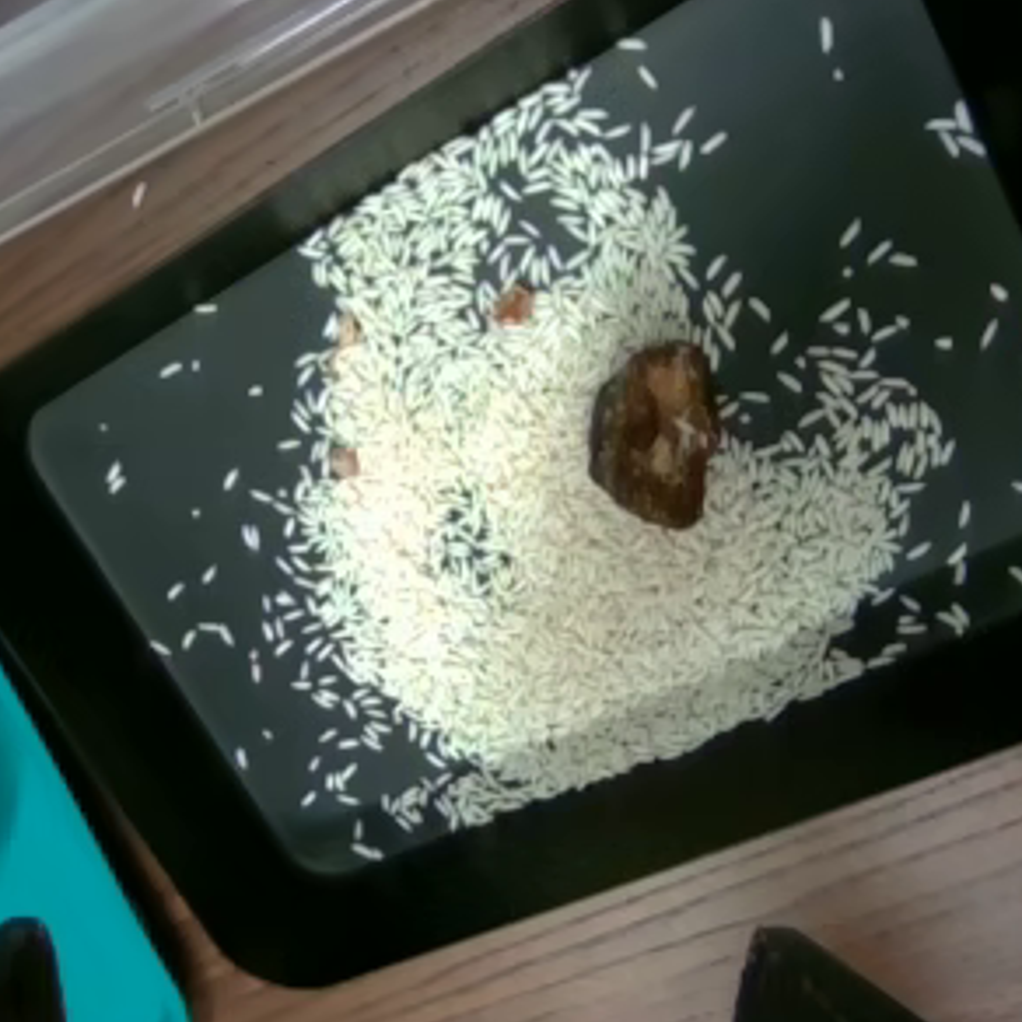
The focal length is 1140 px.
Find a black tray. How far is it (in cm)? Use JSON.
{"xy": [71, 554], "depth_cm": 32.7}
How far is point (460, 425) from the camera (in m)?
0.291
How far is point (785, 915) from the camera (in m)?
0.325
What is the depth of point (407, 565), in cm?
30.7
